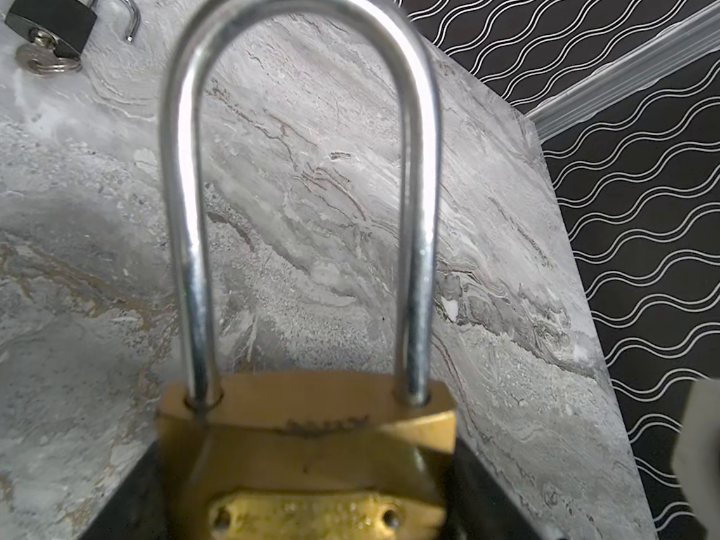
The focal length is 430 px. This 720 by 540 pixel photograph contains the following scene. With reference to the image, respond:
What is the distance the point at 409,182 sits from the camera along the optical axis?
0.226 ft

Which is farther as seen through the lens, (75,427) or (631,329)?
(631,329)

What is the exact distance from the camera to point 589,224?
64.7cm

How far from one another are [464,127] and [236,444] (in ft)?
1.549

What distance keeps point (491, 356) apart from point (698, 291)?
32.8cm

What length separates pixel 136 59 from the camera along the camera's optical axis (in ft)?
0.705

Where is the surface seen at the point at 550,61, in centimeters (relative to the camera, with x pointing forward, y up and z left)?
(60.3, 27.6, -26.3)

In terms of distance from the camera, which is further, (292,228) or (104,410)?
(292,228)

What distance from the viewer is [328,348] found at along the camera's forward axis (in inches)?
10.12

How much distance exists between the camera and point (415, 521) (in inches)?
3.05

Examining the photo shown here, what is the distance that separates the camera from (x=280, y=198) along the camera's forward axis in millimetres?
262

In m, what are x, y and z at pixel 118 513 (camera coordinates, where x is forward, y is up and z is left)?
(0.063, -0.033, 0.036)

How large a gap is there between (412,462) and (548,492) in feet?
1.169

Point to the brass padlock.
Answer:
(309, 445)

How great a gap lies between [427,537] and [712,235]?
0.622 m

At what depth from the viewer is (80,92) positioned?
0.619ft

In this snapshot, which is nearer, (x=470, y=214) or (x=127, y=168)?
(x=127, y=168)

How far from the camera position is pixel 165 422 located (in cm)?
7.3
